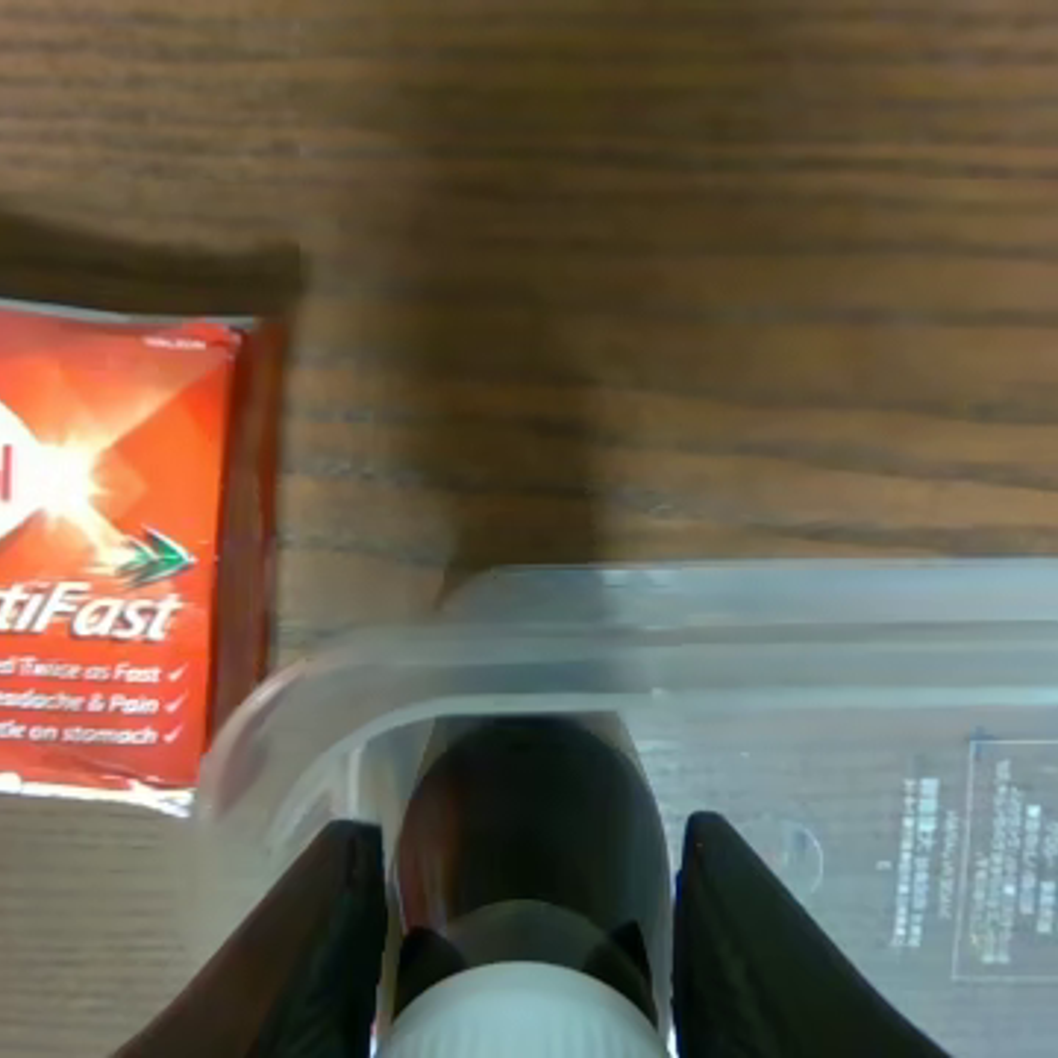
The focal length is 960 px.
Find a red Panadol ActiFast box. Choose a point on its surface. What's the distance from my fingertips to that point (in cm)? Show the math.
Where the fingertips would meet: at (490, 868), depth ≈ 9.5 cm
Red Panadol ActiFast box: at (24, 545), depth ≈ 14.3 cm
Ahead = object depth - fingertip depth = 14.3 - 9.5 = 4.8 cm
Right of the fingertips ≈ -7.1 cm
Down from the fingertips ≈ -3.2 cm
Total distance = √(ahead² + right² + down²) = √(4.8² + (-7.1)² + (-3.2)²) = 9.1 cm
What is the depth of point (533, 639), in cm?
18.2
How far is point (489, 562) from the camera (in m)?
0.179
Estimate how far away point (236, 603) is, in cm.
15.9
